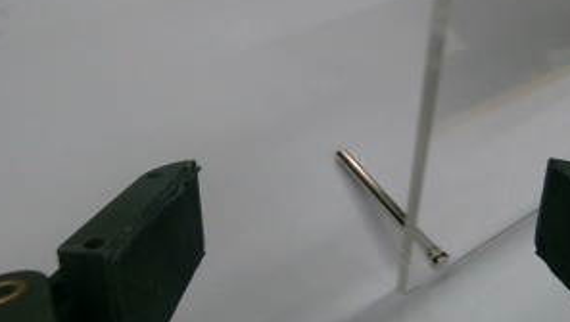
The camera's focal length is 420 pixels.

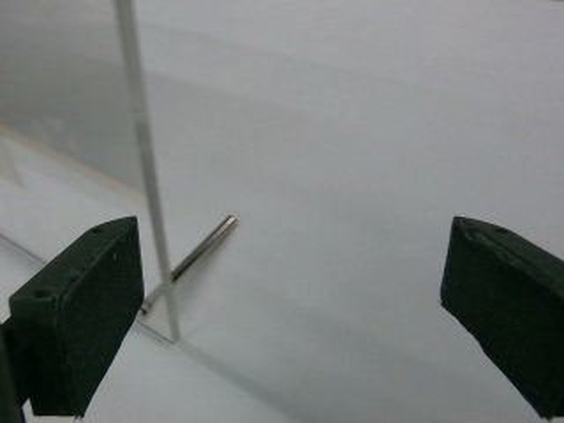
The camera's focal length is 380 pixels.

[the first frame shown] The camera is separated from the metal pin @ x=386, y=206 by 18.0cm.
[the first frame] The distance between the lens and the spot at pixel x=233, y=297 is 15.9cm.
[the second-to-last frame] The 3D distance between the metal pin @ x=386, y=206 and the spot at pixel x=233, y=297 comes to 7.4cm.
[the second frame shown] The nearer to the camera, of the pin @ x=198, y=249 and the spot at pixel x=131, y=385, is the spot at pixel x=131, y=385.
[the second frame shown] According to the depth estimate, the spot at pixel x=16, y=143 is 24.2cm from the camera.
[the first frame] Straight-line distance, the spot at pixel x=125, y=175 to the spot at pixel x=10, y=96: 8.5cm.
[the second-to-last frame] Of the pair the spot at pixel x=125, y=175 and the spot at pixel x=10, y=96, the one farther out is the spot at pixel x=10, y=96.
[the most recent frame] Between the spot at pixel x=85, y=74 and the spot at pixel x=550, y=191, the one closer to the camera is the spot at pixel x=550, y=191.
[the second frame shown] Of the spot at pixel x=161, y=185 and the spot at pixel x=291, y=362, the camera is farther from the spot at pixel x=161, y=185.
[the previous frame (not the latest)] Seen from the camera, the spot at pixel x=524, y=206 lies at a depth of 17.8cm.
